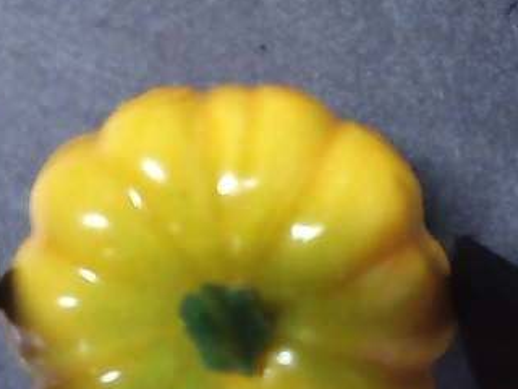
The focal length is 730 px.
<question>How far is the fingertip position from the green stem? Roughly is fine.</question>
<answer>About 25 mm straight-line.</answer>
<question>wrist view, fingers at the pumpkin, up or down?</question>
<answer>Move the hand up.</answer>
